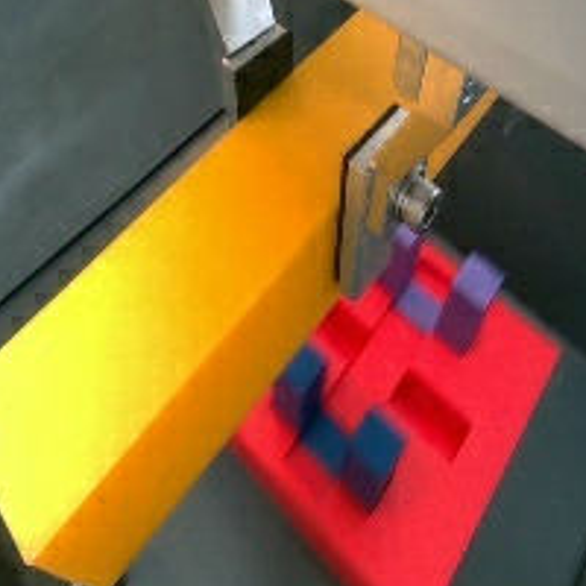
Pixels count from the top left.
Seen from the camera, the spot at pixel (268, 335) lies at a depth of 5 in.
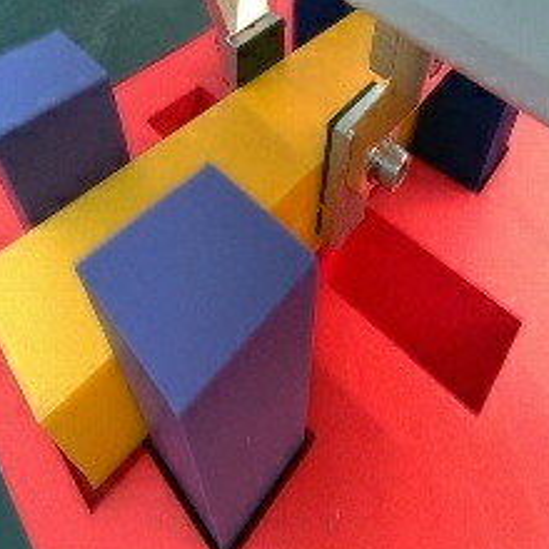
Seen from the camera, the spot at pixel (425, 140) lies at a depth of 6 in.
